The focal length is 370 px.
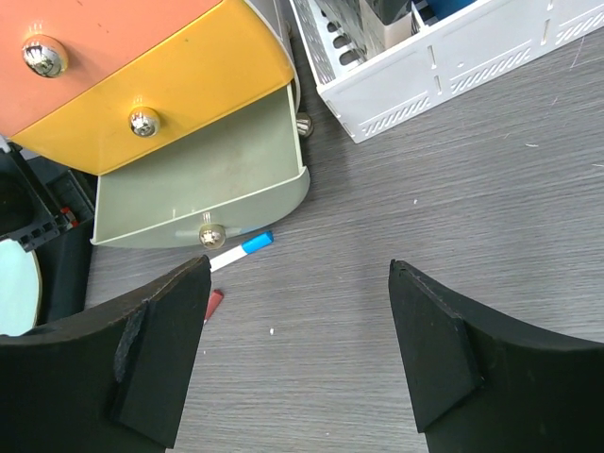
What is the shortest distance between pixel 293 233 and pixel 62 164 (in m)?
0.228

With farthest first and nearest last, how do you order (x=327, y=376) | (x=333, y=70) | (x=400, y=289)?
(x=333, y=70) → (x=327, y=376) → (x=400, y=289)

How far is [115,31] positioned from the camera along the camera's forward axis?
21.3cm

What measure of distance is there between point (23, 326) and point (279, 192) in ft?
1.439

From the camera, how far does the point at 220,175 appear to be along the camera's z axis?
1.251 ft

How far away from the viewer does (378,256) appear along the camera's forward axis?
313mm

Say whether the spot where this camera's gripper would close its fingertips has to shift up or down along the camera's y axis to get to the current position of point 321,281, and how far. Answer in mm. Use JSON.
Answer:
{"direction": "down", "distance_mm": 32}

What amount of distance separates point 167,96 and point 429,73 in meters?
0.196

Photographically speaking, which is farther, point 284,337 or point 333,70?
point 333,70

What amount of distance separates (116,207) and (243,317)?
0.161 metres

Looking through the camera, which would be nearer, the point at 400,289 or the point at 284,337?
the point at 400,289

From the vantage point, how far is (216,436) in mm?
340

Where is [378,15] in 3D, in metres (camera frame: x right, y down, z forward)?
(0.051, -0.142, 0.248)

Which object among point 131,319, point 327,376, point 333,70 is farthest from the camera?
point 333,70

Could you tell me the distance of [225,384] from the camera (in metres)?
0.349

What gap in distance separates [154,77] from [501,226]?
0.887ft

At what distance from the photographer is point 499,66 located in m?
0.290

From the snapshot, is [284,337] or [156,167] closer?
[284,337]

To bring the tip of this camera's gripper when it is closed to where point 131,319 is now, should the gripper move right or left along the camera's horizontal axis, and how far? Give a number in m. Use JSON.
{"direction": "left", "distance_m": 0.038}

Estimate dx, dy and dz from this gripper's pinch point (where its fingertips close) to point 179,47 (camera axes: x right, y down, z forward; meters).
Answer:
(-0.074, -0.129, 0.080)

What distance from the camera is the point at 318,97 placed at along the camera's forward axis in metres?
0.378

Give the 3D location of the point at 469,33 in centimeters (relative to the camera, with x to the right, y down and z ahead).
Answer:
(11.4, -13.2, 25.1)

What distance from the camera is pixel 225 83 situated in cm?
26.2

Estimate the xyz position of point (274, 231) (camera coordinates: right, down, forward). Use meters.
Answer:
(-0.029, 0.006, 0.364)

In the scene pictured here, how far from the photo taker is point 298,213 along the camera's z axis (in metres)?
0.357

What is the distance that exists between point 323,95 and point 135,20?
0.425 feet

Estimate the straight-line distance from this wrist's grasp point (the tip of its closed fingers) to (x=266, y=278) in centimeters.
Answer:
21.1
